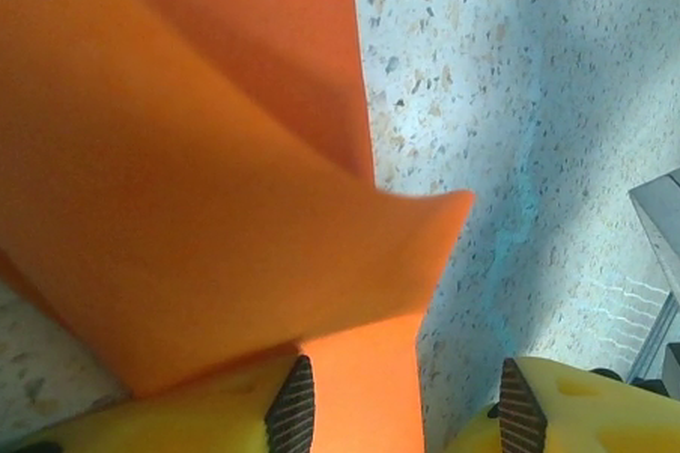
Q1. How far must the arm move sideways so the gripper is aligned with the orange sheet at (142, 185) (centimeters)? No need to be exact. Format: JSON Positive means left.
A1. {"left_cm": 3}

